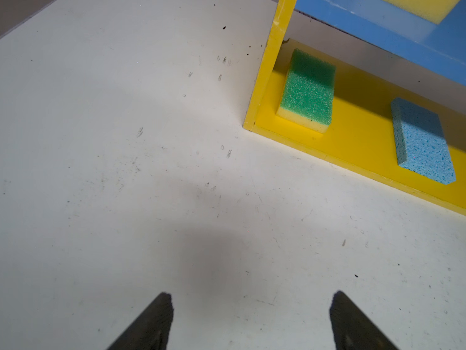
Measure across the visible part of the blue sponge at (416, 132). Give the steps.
Actual span ~ 12.2 cm
Edge pixels: (408, 101), (429, 178)
Span in the image = sqrt((429 - 408)**2 + (178 - 101)**2) = 80 px
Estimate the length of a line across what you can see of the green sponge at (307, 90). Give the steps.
Actual span ~ 6.6 cm
Edge pixels: (285, 84), (333, 97)
Span in the image = sqrt((333 - 285)**2 + (97 - 84)**2) = 50 px
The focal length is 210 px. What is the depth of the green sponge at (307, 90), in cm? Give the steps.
Distance from the camera = focal length * actual span / span in the image = 210 * 6.6 / 50 = 27.7 cm
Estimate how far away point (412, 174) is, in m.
0.282
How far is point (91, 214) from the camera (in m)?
0.184
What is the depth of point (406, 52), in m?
0.152
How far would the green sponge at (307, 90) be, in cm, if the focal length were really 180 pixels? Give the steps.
Distance from the camera = focal length * actual span / span in the image = 180 * 6.6 / 50 = 23.8 cm
